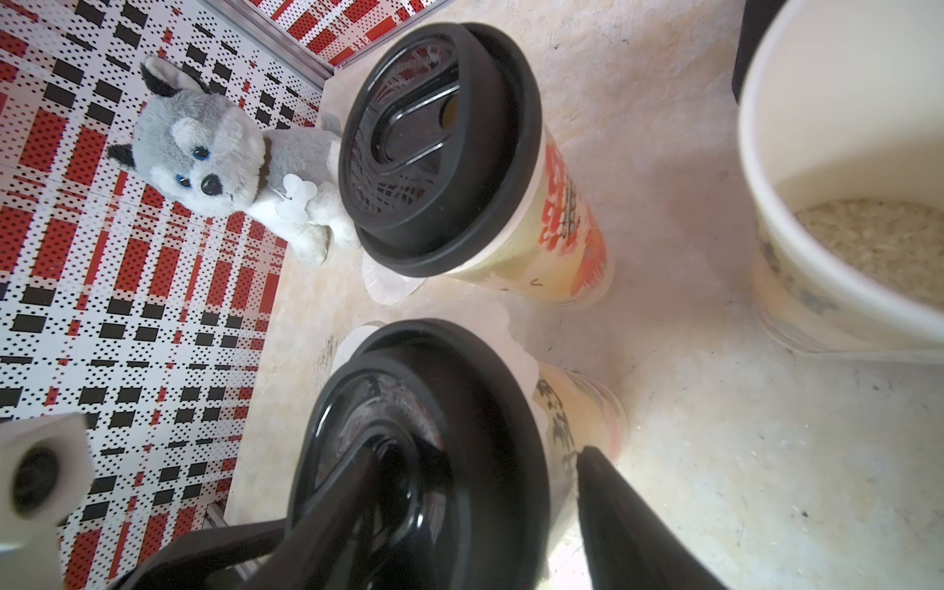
A lid slides in horizontally and hides the black lid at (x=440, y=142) only after hiding the plush dog. From which side of the image does it enter: left or right? -> left
If this photo were placed immediately to the right of another photo, would the plush dog be closer to the join than to this photo's outer edge? -> yes
If someone pokes the right side of the black lid from the camera's perspective, does it slide farther or closer with respect to the uncovered cup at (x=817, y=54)? -> farther
With the camera's rightward direction counted as positive, is the sideways correction the gripper needs to line up with the uncovered cup negative or positive? -> positive
